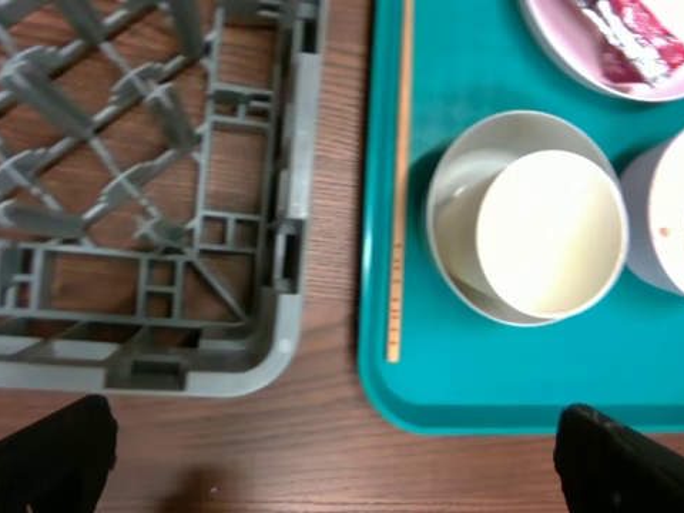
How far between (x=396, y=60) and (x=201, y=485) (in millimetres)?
283

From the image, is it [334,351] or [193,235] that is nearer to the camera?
[193,235]

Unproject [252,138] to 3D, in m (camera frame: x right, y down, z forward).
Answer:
(-0.053, -0.069, 0.272)

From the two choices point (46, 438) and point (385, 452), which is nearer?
point (46, 438)

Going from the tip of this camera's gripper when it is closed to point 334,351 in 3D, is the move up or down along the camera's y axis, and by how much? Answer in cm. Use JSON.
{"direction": "down", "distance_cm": 2.4}

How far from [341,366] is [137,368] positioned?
0.438 feet

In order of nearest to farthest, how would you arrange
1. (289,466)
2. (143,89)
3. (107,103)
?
1. (143,89)
2. (107,103)
3. (289,466)

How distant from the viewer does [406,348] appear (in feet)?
0.95

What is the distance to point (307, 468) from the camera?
28.1cm

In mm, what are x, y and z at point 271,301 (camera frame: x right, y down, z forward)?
(-29, 19, 193)

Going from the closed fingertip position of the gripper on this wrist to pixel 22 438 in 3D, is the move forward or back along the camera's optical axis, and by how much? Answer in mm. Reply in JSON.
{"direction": "back", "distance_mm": 24}

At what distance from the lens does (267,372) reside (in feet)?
0.58

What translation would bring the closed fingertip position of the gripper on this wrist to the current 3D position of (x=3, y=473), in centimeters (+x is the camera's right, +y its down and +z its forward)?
(-4.5, -0.4, -3.2)

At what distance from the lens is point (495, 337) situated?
30.4 centimetres

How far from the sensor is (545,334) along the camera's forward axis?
0.31 m

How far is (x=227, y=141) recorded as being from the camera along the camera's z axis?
10.60 inches

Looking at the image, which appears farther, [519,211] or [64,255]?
[64,255]

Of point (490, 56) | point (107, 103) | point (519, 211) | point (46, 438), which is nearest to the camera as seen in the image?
point (46, 438)

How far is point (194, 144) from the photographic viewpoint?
0.812 ft

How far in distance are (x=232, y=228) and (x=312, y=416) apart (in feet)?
0.41

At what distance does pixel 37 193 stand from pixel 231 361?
0.454 feet

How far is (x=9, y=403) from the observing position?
249 millimetres

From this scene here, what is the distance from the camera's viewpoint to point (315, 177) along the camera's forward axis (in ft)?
0.93

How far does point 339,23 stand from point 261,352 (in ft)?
0.69

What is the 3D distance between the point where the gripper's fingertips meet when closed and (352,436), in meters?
0.21

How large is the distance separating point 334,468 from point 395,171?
0.612ft

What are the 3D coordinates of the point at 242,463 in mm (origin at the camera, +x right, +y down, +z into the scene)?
(-59, 123, 273)
